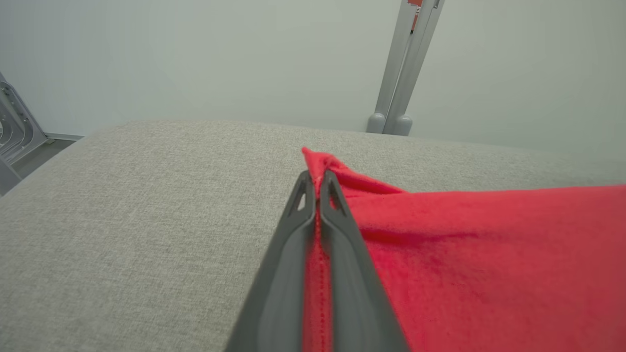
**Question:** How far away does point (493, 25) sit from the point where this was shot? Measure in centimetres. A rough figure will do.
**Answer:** 44 cm

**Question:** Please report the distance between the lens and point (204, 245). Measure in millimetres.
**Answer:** 172 mm

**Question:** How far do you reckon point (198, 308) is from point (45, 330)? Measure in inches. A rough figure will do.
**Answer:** 3 in

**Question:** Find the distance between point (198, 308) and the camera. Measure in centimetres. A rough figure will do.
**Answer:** 14 cm

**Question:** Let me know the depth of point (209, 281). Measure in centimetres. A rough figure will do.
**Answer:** 15 cm

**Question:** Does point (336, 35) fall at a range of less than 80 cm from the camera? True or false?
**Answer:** true

